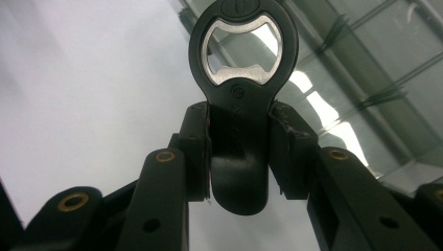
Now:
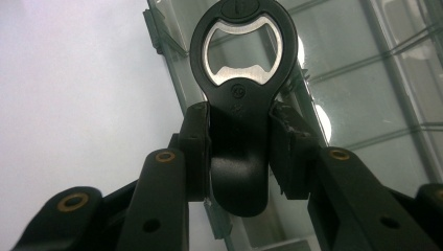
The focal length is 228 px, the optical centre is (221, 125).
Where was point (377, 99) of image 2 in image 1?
[409, 32]
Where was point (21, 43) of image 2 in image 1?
[65, 82]
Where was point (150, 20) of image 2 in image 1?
[185, 20]
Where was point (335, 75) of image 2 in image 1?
[362, 23]
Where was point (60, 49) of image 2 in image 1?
[101, 76]
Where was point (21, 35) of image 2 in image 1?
[64, 74]
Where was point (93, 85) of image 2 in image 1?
[139, 98]
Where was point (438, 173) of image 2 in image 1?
out of view
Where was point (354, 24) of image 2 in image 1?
out of view
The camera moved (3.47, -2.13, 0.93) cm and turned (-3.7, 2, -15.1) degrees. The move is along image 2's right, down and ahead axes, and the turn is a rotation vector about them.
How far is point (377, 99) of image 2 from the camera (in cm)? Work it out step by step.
Match in image 1: (409, 32)
Lens distortion: small
Corrected for the turn = (409, 32) rotated by (3.7, -2, 15.1) degrees = (419, 69)
Disparity in x = 419 - 377 = 42 px
Pixels from centre = 419 - 221 = 198 px
Depth = (focal length * move right - pixels from centre * move ahead) / disparity = (228 * 3.47 - 198 * 0.93) / 42 = (791.16 - 184.14) / 42 = 607.02 / 42 = 14.5 cm
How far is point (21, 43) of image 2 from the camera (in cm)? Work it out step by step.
Match in image 1: (65, 82)
Lens distortion: small
Corrected for the turn = (65, 82) rotated by (3.7, -2, 15.1) degrees = (69, 23)
Disparity in x = 69 - 21 = 48 px
Pixels from centre = 69 - 221 = -152 px
Depth = (focal length * move right - pixels from centre * move ahead) / disparity = (228 * 3.47 - (-152) * 0.93) / 48 = (791.16 - (-141.36)) / 48 = 932.52 / 48 = 19.4 cm
